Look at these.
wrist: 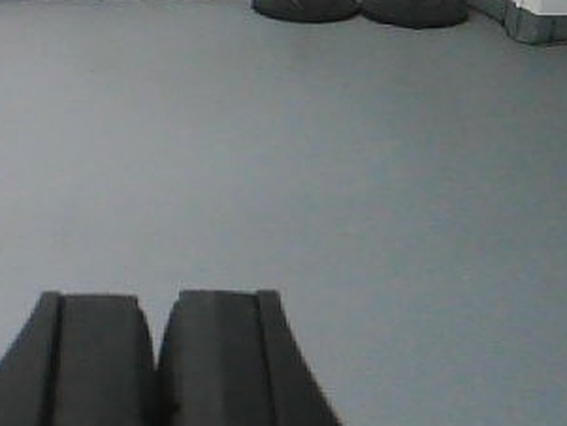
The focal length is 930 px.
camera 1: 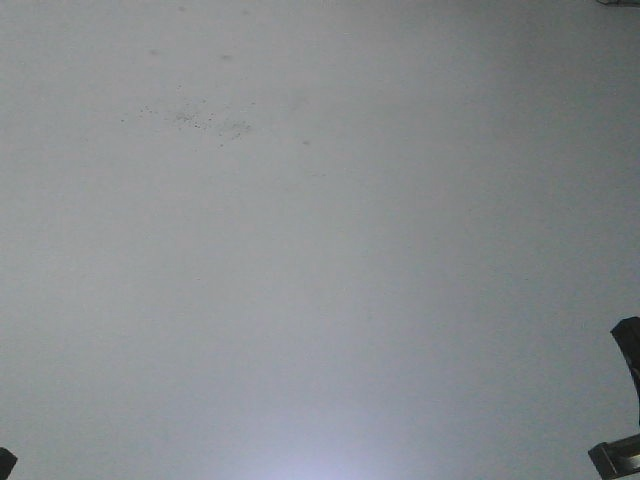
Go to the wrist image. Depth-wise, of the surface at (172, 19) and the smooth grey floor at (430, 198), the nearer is the smooth grey floor at (430, 198).
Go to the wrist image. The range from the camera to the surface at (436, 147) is 2.46 meters.
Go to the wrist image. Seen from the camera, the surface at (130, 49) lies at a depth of 2.98 meters.
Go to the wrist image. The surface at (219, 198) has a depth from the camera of 2.13 meters.
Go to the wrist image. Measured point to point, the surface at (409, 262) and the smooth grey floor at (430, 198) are 0.30 meters apart.
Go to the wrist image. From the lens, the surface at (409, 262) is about 1.96 meters away.
